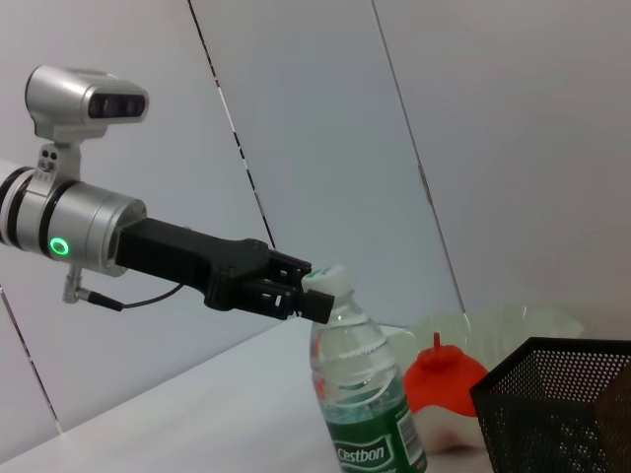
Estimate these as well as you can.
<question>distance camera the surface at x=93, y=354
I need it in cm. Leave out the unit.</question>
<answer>86.9</answer>
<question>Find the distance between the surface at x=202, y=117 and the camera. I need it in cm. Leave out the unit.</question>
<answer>95.5</answer>
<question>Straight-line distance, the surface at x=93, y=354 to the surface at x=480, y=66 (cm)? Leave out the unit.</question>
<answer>65.8</answer>
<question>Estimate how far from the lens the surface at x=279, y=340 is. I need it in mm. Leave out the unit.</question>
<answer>929</answer>
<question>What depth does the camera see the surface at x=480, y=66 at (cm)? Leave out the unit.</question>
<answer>55.0</answer>
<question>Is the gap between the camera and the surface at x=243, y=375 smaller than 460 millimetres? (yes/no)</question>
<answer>No.</answer>
